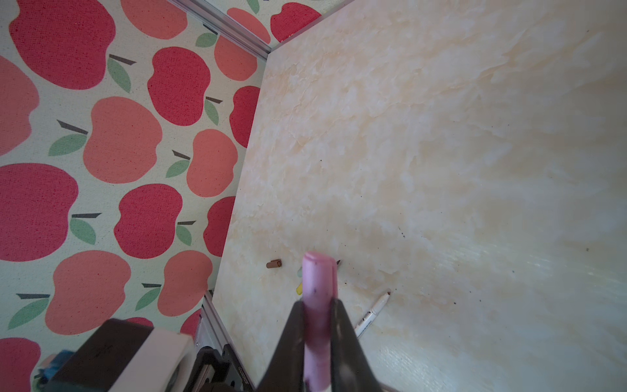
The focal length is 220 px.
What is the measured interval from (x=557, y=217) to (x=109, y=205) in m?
0.762

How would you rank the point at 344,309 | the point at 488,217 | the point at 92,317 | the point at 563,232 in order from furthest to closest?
the point at 92,317
the point at 488,217
the point at 563,232
the point at 344,309

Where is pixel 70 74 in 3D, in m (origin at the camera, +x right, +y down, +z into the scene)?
(-0.513, -0.216, 0.454)

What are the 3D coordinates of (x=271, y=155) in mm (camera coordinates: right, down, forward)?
(-108, -71, 529)

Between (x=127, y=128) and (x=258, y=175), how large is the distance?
0.321 meters

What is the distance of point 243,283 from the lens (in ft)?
1.711

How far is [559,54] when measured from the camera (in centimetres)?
18.8

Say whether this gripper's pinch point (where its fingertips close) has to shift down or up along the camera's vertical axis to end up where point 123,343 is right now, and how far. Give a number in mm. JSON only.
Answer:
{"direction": "down", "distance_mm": 21}

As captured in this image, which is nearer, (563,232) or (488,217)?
(563,232)

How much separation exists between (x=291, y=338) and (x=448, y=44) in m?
0.324

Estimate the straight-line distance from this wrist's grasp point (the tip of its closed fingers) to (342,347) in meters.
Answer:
0.029

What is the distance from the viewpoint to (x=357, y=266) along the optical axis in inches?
11.81

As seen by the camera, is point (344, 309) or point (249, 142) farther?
point (249, 142)

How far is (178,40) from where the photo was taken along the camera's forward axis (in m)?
0.566

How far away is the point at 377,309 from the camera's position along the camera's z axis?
0.265 meters

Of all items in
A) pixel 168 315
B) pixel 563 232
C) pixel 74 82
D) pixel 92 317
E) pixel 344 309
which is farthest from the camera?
pixel 168 315

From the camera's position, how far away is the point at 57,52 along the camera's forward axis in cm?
44.1

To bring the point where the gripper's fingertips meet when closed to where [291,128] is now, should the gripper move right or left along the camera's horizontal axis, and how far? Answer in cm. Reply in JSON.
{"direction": "left", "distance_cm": 5.4}

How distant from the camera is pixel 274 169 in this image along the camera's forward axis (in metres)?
0.507

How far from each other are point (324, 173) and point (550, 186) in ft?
0.884

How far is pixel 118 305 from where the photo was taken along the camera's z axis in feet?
1.814

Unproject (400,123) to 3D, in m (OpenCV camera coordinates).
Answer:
(0.110, -0.078, 0.290)

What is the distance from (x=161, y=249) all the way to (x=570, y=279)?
755mm

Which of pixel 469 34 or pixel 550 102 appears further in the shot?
pixel 469 34

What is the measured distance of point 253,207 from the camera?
55.2 cm

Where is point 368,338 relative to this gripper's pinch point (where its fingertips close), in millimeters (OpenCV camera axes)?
(65, 125, 176)

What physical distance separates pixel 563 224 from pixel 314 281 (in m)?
0.209
